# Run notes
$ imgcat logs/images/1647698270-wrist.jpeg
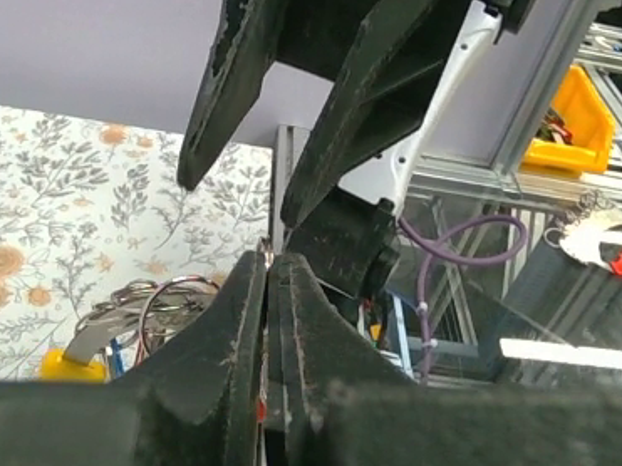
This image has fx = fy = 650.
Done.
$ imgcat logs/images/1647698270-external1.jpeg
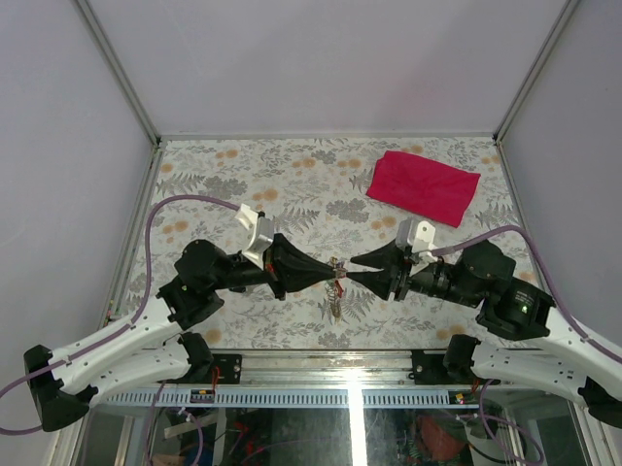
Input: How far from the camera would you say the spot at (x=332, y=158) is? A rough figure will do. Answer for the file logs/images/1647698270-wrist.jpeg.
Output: Around 18 centimeters.
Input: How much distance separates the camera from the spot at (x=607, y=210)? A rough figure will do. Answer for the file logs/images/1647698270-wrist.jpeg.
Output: That's 85 centimeters.
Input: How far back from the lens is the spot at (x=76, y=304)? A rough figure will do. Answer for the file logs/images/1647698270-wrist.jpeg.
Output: It's about 56 centimeters away.
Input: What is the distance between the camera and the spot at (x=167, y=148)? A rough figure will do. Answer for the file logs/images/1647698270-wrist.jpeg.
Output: Around 75 centimeters.
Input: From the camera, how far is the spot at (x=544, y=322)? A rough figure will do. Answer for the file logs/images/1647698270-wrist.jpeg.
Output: 68 centimeters.
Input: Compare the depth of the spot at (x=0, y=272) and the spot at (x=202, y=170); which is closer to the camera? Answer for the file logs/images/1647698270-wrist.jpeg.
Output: I'd say the spot at (x=202, y=170).
